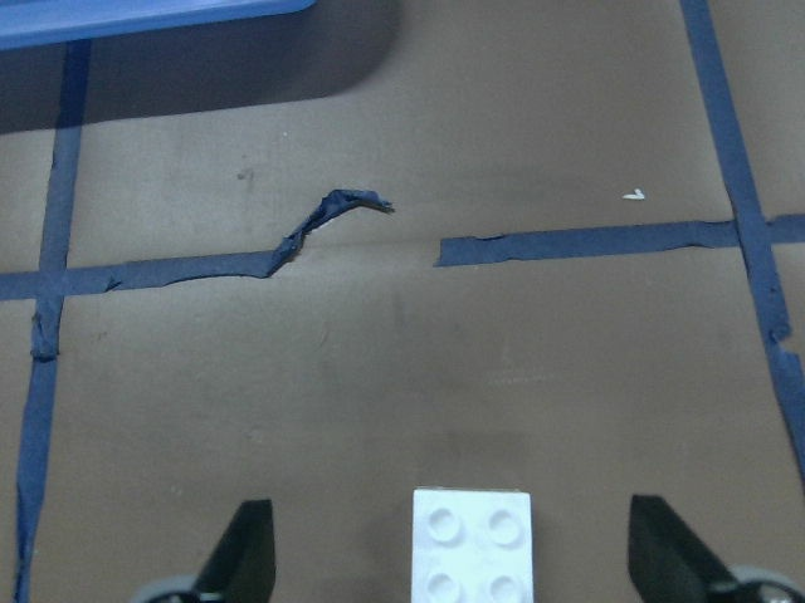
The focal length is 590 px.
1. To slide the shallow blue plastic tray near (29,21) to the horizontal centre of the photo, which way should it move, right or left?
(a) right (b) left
a
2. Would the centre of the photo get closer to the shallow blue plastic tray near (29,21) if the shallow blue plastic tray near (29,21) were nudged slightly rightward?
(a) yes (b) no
a
